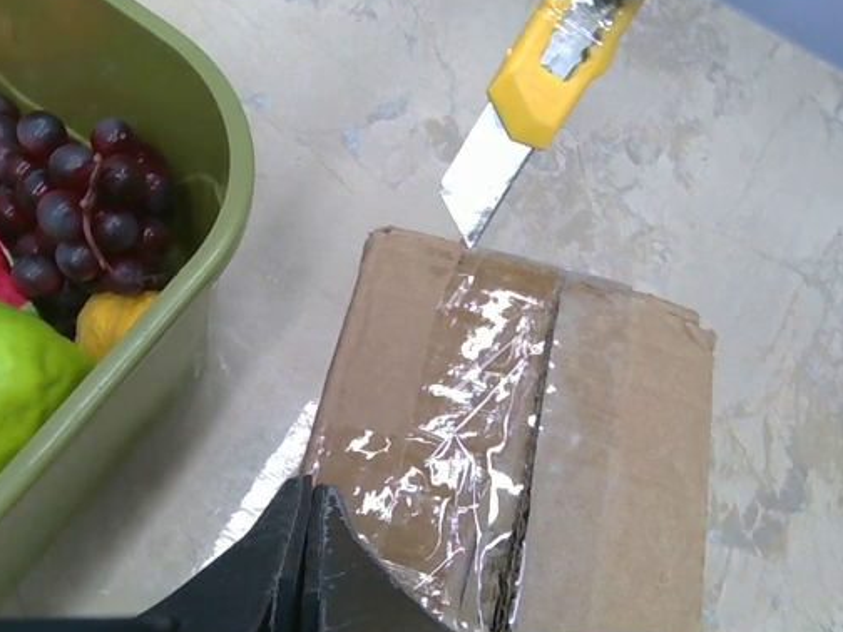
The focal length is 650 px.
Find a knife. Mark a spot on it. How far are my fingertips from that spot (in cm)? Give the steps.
Where the fingertips would meet: pixel (312, 496), depth: about 14.8 cm
Knife: pixel (566, 47), depth: about 16.2 cm
Ahead = object depth - fingertip depth = 16.2 - 14.8 = 1.4 cm
Right of the fingertips: about 6.3 cm
Down from the fingertips: about -11.0 cm
Straight-line distance = sqrt(ahead^2 + right^2 + down^2) = sqrt(1.4^2 + 6.3^2 + (-11.0)^2) = 12.8 cm
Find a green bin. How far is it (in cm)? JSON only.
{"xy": [76, 49], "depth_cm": 28.4}
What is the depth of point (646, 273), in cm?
45.6
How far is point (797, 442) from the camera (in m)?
0.434
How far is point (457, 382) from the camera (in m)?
0.162
